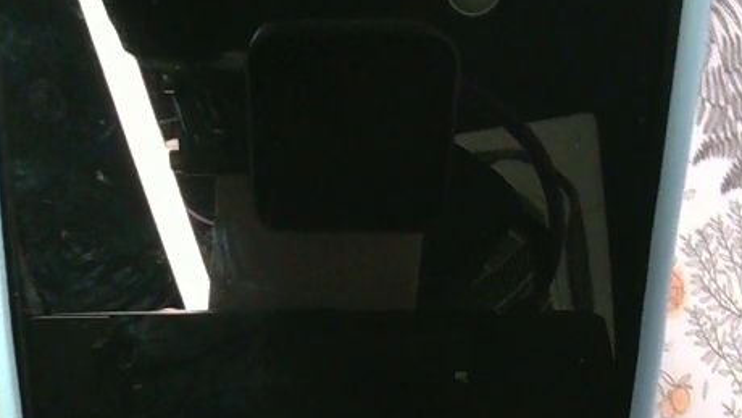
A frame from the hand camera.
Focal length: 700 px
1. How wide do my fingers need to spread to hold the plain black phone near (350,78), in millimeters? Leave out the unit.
20
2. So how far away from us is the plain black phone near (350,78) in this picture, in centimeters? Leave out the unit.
6.9
